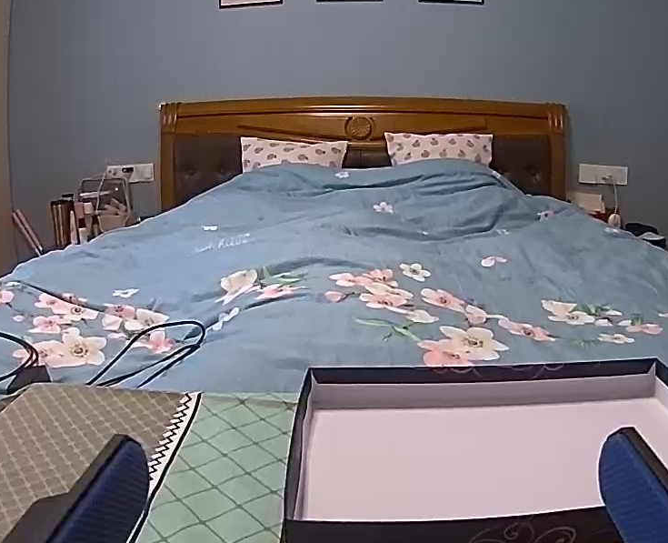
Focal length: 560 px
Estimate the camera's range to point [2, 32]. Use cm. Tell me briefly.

Point [2, 32] appears at a camera distance of 238.6 cm.

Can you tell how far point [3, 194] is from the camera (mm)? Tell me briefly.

The estimated depth of point [3, 194] from the camera is 2569 mm.

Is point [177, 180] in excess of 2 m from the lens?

yes

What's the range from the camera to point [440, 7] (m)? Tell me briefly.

Point [440, 7] lies at roughly 2.283 m from the camera.

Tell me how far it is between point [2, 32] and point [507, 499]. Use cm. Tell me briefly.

In the real scene, point [2, 32] and point [507, 499] are separated by 312.7 cm, point to point.

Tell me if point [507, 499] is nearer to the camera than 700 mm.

yes

